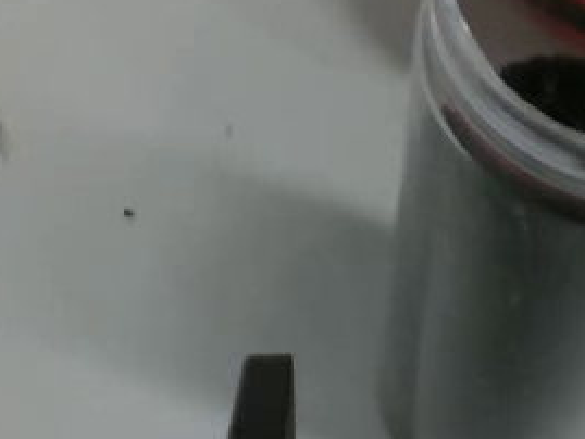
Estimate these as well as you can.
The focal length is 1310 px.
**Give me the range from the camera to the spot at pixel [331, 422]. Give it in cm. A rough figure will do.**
34 centimetres

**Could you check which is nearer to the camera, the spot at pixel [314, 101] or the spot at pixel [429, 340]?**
The spot at pixel [429, 340]

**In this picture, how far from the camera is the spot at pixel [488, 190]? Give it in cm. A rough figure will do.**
19 centimetres

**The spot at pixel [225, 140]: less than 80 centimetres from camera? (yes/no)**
Yes

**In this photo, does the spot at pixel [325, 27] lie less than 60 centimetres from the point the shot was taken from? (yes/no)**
Yes

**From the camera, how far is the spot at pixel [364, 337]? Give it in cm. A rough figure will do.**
35 centimetres

